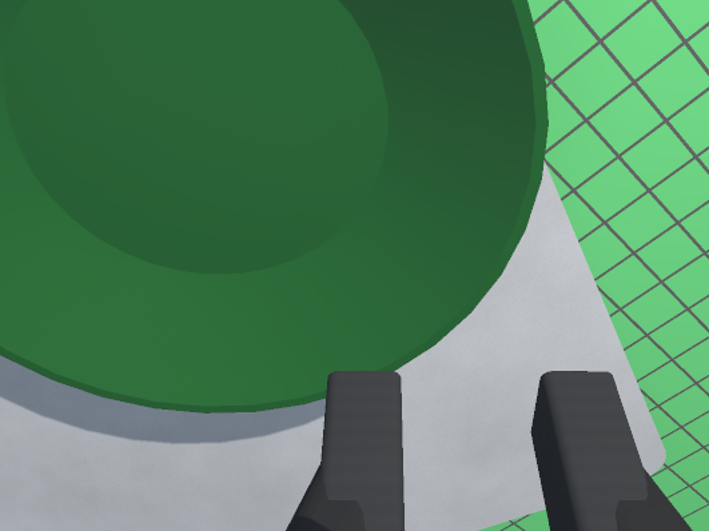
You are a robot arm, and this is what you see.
[INFO] the spot at (387, 82) camera depth: 0.192 m
[INFO] the plate at (214, 128) camera depth: 0.200 m
[INFO] estimated depth of the spot at (242, 30): 0.185 m
[INFO] closer: the spot at (437, 411) or the spot at (278, 95): The spot at (278, 95)
[INFO] depth difference (the spot at (601, 255) farther than the spot at (407, 63)): 0.044 m
[INFO] the spot at (701, 434) depth (from camera): 0.276 m
